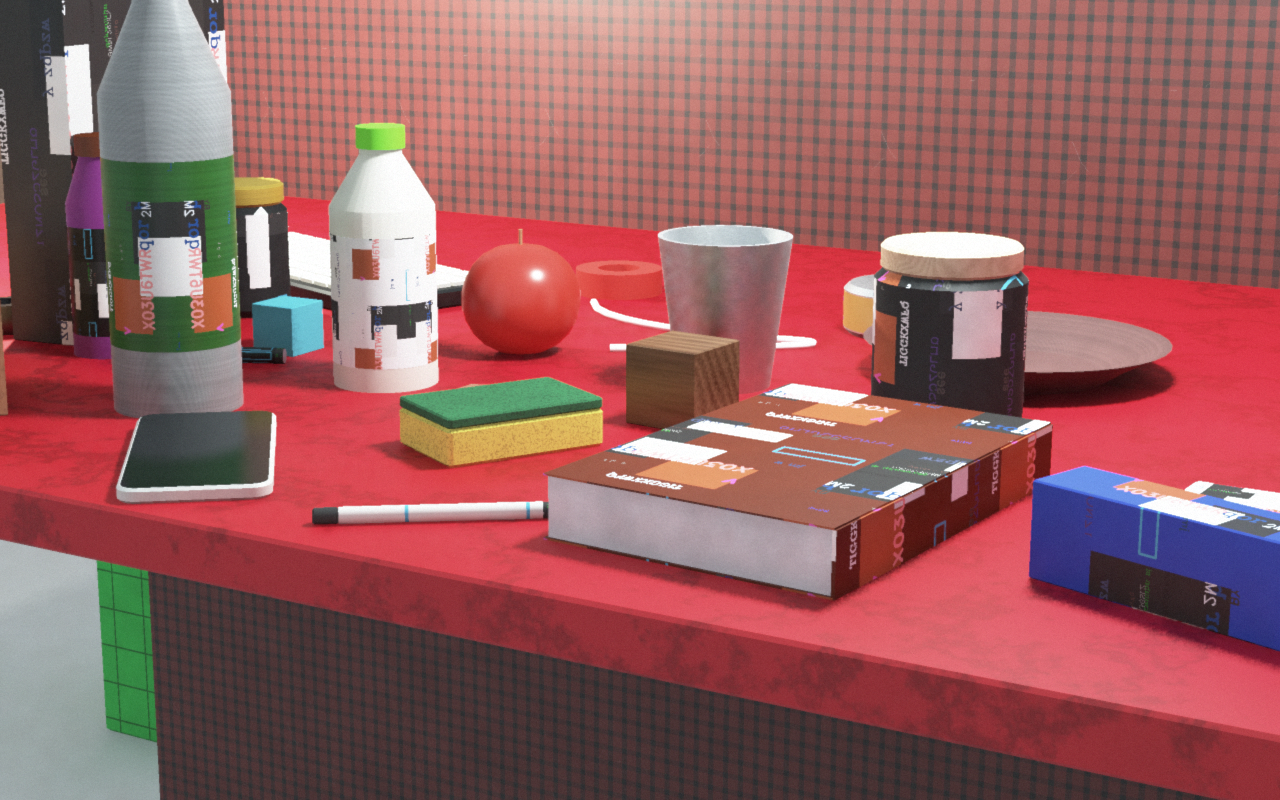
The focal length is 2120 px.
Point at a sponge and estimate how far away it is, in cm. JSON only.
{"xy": [500, 421], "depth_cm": 114.0}
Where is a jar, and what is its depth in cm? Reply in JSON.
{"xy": [951, 322], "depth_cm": 117.3}
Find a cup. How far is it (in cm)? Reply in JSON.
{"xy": [729, 289], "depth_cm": 127.5}
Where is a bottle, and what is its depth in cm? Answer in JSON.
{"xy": [383, 270], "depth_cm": 128.3}
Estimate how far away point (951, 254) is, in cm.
116.9
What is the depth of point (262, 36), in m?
2.118
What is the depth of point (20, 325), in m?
1.446
